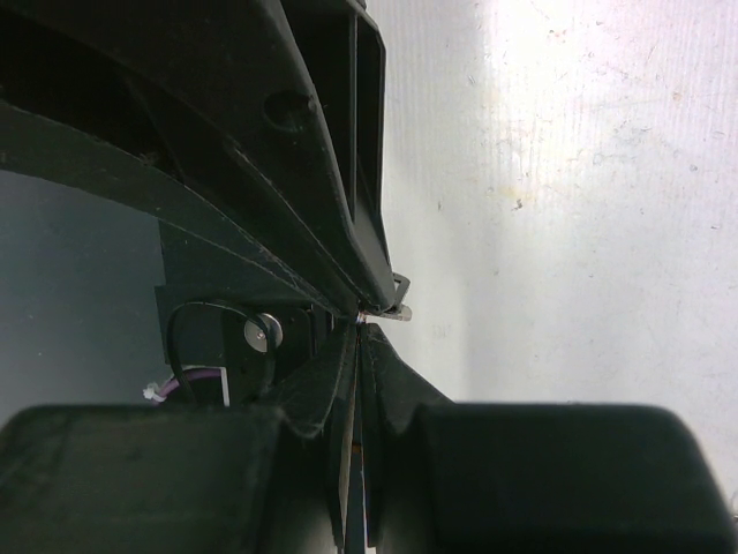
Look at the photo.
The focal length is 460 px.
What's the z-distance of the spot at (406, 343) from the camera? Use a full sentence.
The spot at (406, 343) sits 32.3 centimetres from the camera.

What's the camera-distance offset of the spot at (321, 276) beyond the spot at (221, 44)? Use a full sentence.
The additional distance from the camera to the spot at (321, 276), beyond the spot at (221, 44), is 6.0 centimetres.

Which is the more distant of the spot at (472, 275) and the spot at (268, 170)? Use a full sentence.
Of the spot at (472, 275) and the spot at (268, 170), the more remote from the camera is the spot at (472, 275).

